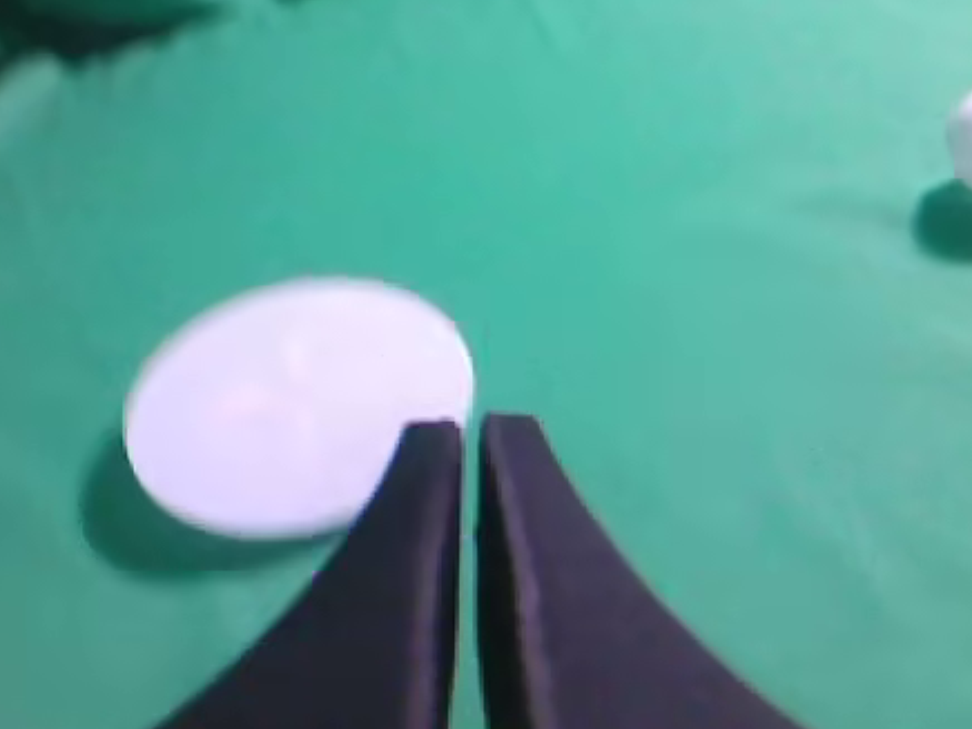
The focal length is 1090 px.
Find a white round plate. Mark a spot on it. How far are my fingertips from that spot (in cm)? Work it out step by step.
Where the fingertips would meet: at (475, 501), depth ~ 12.0 cm
White round plate: at (279, 395), depth ~ 38.0 cm
Ahead = object depth - fingertip depth = 38.0 - 12.0 = 26.0 cm
Right of the fingertips ~ -6.3 cm
Down from the fingertips ~ 3.2 cm
Straight-line distance = sqrt(ahead**2 + right**2 + down**2) = sqrt(26.0**2 + (-6.3)**2 + 3.2**2) = 26.9 cm
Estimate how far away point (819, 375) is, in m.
0.339
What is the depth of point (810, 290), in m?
0.370
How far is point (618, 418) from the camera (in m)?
0.344
